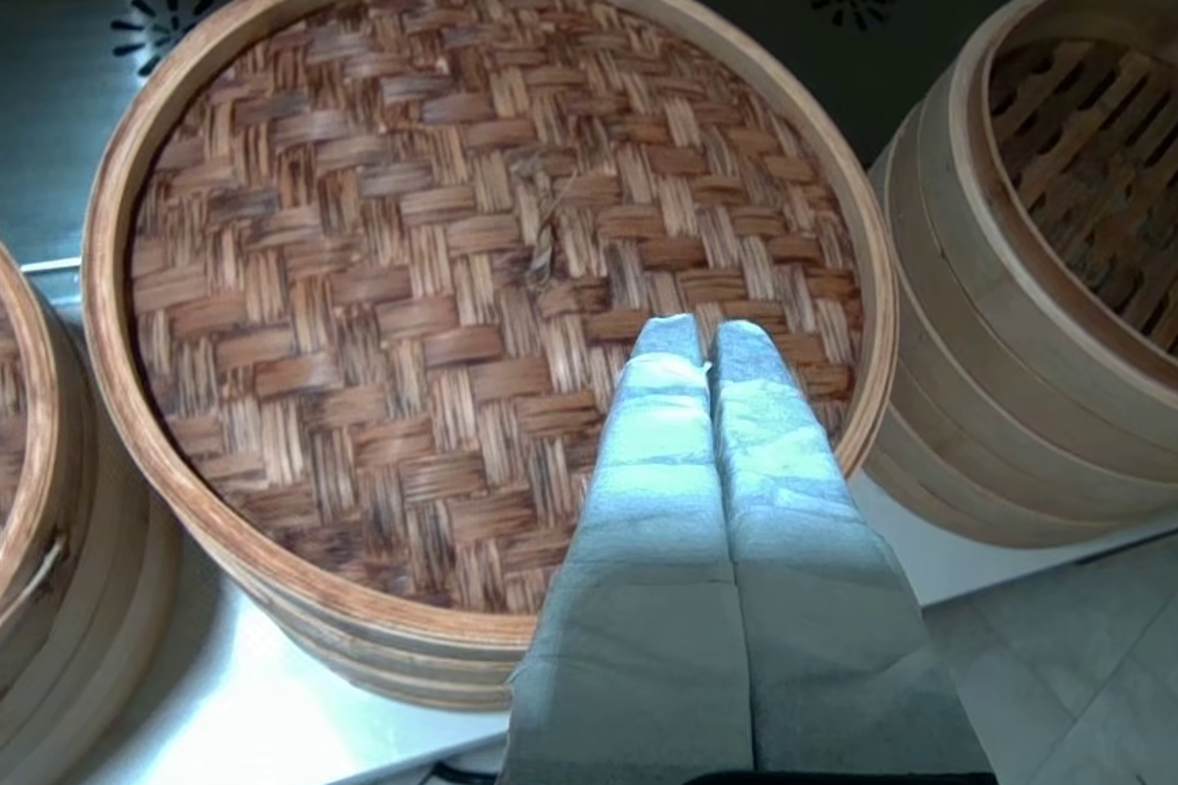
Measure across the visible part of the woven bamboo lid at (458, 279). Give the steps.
True size ≈ 26.4 cm
Edges: (135, 449), (808, 96)
Apparent size = √((808 − 135)² + (449 − 96)²) = 760 px
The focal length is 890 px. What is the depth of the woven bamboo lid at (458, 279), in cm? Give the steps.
Distance = focal length × true size / apparent size = 890 × 26.4 / 760 = 30.9 cm
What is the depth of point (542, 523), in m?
0.26
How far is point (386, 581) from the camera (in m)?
0.25
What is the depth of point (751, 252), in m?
0.31
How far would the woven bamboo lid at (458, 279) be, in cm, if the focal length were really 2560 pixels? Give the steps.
Distance = focal length × true size / apparent size = 2560 × 26.4 / 760 = 88.9 cm
